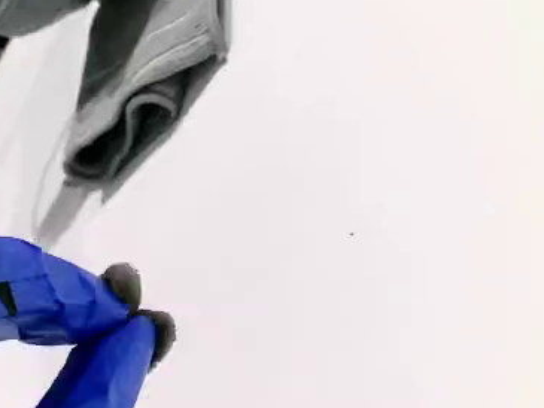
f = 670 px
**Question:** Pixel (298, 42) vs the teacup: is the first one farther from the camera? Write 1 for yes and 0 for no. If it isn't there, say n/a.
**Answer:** n/a

